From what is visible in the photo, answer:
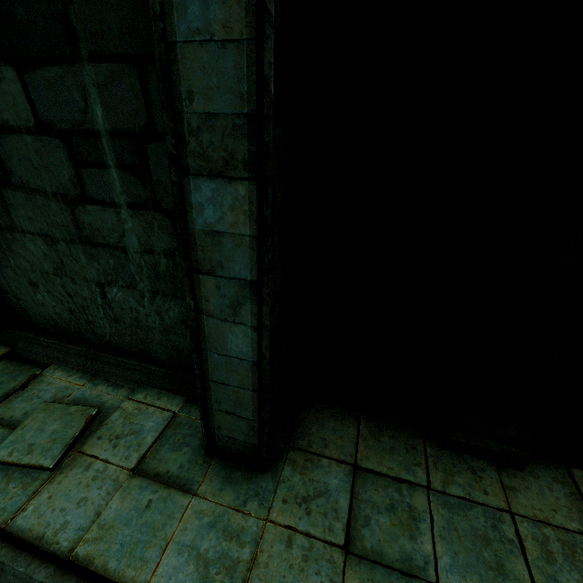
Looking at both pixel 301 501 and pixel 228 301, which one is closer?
pixel 228 301

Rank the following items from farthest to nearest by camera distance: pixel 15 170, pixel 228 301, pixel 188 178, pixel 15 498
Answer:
1. pixel 15 170
2. pixel 15 498
3. pixel 228 301
4. pixel 188 178

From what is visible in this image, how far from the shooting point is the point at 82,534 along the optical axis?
2.78m

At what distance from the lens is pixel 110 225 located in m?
3.46

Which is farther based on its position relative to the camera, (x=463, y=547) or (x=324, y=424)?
(x=324, y=424)

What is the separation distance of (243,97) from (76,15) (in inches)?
79.4

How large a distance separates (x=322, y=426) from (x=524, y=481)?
2319mm

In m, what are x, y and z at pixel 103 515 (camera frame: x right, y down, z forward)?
(-1.87, 2.23, 2.90)

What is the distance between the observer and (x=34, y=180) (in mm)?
3457

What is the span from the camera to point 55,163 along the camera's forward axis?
325 centimetres

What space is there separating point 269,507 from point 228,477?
1.82 ft

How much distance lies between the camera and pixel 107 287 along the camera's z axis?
4.00m

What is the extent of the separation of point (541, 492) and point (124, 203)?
5599mm

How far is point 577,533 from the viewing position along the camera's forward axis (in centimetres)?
288

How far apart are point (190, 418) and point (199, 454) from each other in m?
0.53

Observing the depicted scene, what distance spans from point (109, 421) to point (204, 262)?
2907 millimetres

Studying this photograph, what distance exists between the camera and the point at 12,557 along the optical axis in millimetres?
2516

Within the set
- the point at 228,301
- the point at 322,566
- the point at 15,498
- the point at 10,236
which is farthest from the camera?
the point at 10,236

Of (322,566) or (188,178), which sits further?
(322,566)

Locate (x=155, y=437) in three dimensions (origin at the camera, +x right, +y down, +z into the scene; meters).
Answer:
(-1.69, 1.81, 3.61)

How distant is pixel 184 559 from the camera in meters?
2.62

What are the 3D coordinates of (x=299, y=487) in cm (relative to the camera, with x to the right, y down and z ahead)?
(8, 213, 316)

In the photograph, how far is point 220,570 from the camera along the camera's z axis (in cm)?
257
